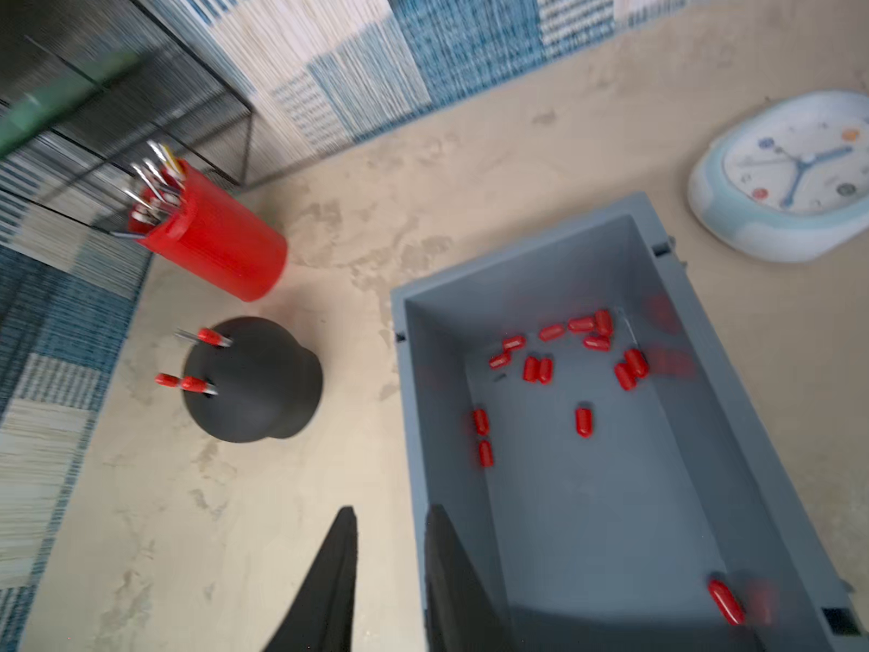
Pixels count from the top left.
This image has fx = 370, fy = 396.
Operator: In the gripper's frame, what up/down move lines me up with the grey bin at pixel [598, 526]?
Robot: Down by 13.6 cm.
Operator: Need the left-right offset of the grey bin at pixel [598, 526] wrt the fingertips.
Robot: Right by 13.8 cm.
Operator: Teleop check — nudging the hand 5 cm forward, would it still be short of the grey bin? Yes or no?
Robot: Yes.
